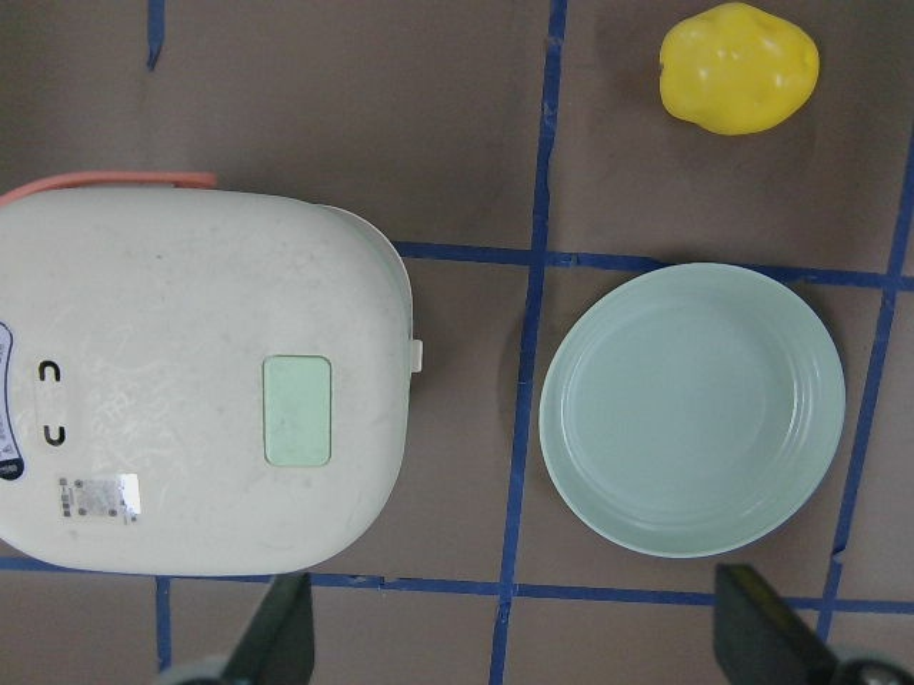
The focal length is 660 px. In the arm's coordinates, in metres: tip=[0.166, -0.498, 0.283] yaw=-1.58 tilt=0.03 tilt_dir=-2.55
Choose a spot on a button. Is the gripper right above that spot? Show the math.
Button: pixel (296, 381)
Spot straight below the gripper: (471, 369)
Error right in the image ≈ -0.072 m
Error up in the image ≈ 0.030 m
Image right, in the arm's axes = (cos(yaw), sin(yaw)) = (cos(-1.58), sin(-1.58)) = (-0.009, -1.000)
Image up, in the arm's axes = (-sin(yaw), cos(yaw)) = (1.000, -0.009)
Move = error right · image right + error up · image up = -0.072 · (-0.009, -1.000) + 0.030 · (1.000, -0.009) = (0.031, 0.072) m
Target = tip + move = (0.166, -0.498) + (0.031, 0.072) = (0.197, -0.426) m
Distance to move = √(0.031² + 0.072²) = 0.078 m
Lined up (within 0.02 m)? 0.078 ≥ 0.02, so no
